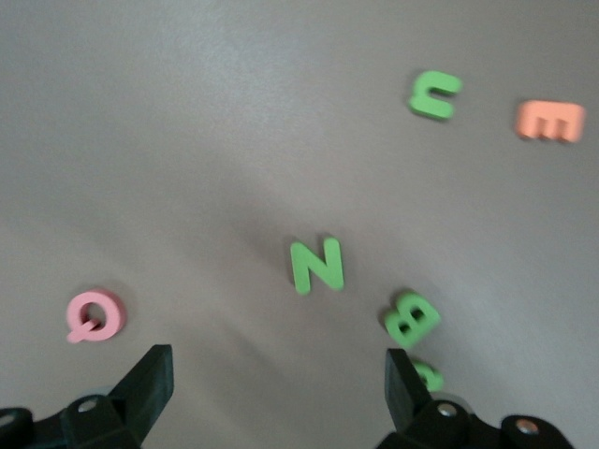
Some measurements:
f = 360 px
What distance is the green letter located at <304, 261> from the camera at?

~22.0 centimeters

distance left right from fingers to the green letter located at <304, 261>?

1.2 centimeters right

Estimate the vertical offset, in the gripper's frame, from the end-effector axis to the green letter located at <304, 261>.

3.7 centimeters up

